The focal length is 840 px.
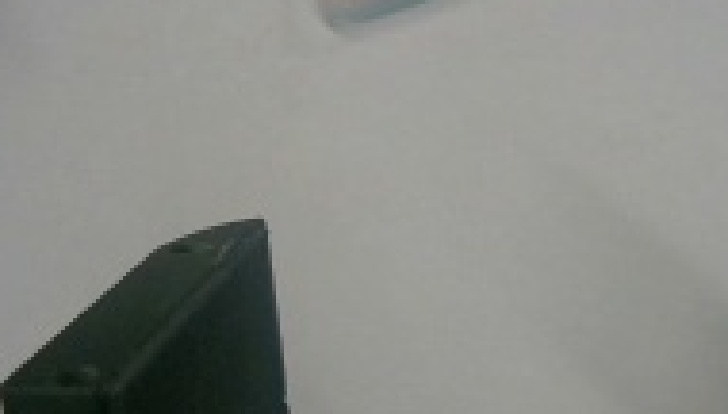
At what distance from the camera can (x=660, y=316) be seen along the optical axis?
14.2cm

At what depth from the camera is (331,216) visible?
19.0 centimetres

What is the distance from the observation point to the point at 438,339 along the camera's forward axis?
162 mm

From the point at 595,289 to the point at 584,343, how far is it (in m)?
0.01

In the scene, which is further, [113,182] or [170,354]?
[113,182]

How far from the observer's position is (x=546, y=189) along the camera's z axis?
16.6 cm

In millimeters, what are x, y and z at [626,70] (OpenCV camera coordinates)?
(55, -29, 171)

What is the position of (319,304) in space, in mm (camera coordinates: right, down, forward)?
(-9, 21, 180)

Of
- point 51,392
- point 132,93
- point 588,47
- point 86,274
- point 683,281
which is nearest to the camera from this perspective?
point 51,392

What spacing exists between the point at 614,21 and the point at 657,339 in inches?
2.96

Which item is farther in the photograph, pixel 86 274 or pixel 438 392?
pixel 86 274

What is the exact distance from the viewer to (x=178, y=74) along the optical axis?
9.42 inches

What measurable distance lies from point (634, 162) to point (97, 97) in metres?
0.15

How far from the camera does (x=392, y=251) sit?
17.8 cm

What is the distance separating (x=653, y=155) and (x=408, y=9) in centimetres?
7.9

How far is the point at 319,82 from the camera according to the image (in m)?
0.21

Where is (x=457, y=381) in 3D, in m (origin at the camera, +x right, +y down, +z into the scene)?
(0.018, 0.033, 0.156)

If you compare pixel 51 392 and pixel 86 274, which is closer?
pixel 51 392

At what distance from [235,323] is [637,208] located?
0.09 metres

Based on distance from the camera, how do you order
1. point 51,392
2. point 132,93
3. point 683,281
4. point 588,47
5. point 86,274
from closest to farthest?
point 51,392 → point 683,281 → point 588,47 → point 86,274 → point 132,93

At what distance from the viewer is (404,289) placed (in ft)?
0.56

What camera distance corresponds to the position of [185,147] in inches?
8.81
